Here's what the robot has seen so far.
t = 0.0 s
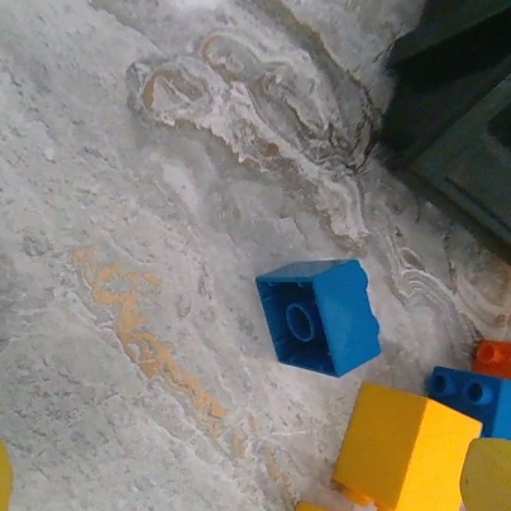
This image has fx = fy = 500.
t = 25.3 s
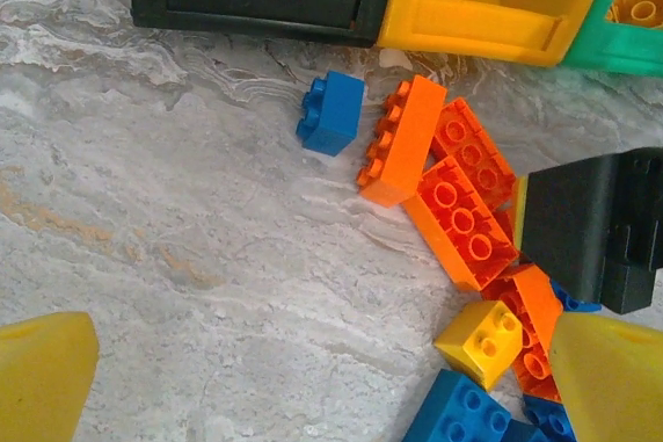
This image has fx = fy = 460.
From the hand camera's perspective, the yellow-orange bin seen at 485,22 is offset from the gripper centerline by 3.7 centimeters up.
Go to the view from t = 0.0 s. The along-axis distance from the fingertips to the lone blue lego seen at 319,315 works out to 6.5 centimeters.
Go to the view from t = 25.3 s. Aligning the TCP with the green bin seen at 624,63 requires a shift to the right.
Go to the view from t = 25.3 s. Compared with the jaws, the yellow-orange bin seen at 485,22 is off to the right.
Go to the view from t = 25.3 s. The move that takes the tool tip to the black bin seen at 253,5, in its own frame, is 3.3 centimeters left, 4.8 centimeters up and 15.8 centimeters forward.
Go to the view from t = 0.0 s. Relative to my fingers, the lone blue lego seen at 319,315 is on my right.
